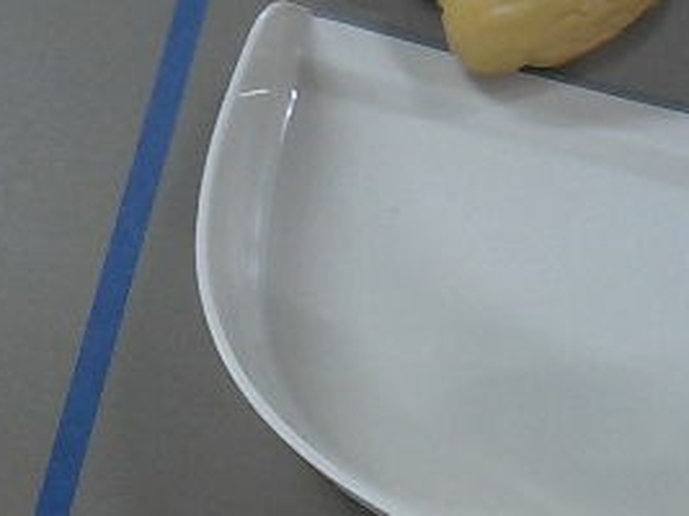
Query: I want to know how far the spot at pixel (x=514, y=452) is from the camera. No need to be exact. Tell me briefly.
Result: I'd say 35 cm.
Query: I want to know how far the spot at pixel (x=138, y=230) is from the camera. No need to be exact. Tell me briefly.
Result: I'd say 38 cm.
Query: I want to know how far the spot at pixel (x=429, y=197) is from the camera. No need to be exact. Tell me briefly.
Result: I'd say 38 cm.
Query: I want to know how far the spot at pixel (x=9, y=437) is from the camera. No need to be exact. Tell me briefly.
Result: I'd say 35 cm.
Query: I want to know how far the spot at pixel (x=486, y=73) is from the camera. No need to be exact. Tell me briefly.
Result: I'd say 38 cm.
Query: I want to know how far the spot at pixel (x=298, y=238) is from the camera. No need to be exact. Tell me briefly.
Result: I'd say 37 cm.
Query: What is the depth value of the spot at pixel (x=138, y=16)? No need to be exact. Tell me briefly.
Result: Around 41 cm.
